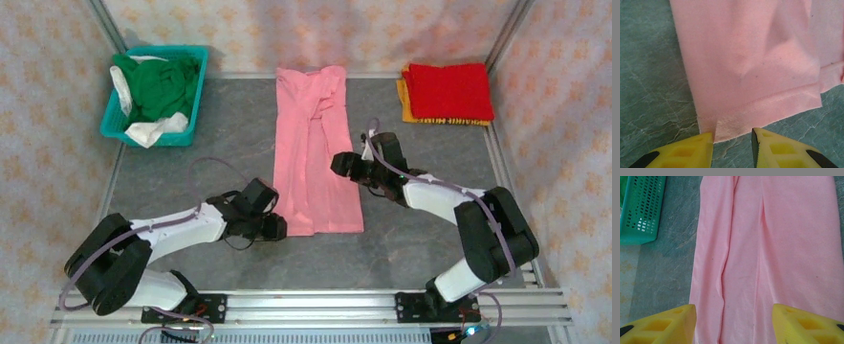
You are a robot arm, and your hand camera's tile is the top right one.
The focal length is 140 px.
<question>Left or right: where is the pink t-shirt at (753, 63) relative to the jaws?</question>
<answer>right</answer>
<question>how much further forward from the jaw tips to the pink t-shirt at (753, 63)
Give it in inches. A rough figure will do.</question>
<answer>~1in</answer>
